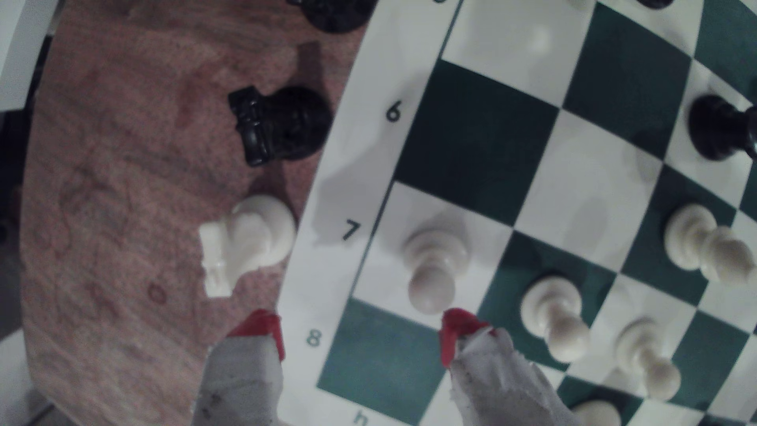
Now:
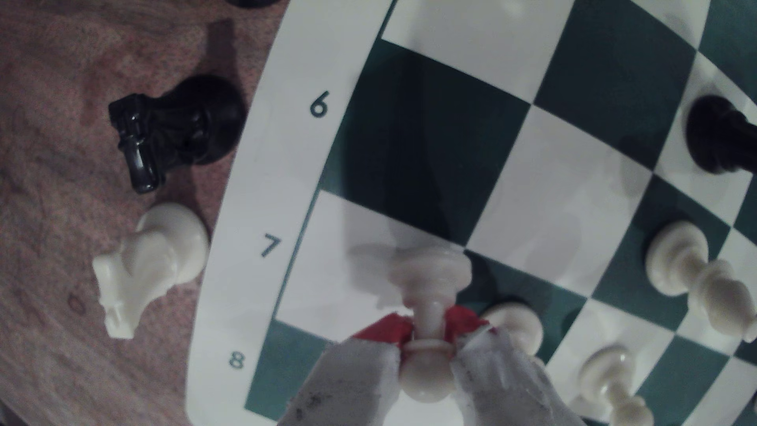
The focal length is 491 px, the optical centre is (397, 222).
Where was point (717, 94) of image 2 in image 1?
[712, 93]
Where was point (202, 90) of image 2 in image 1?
[296, 97]
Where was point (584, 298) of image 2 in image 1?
[615, 273]
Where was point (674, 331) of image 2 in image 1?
[696, 306]
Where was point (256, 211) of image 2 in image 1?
[340, 200]
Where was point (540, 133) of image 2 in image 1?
[569, 132]
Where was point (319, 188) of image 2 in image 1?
[394, 180]
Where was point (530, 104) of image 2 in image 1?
[559, 108]
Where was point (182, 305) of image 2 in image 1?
[266, 289]
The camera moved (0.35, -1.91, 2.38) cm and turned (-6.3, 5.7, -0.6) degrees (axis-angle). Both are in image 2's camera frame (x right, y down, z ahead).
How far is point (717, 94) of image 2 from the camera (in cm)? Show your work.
In image 1: (712, 93)
Lens distortion: too large to triangulate
Estimated depth ~ 9.9 cm
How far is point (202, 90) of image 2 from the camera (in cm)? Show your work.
In image 1: (296, 97)
Lens distortion: too large to triangulate
Estimated depth ~ 9.6 cm
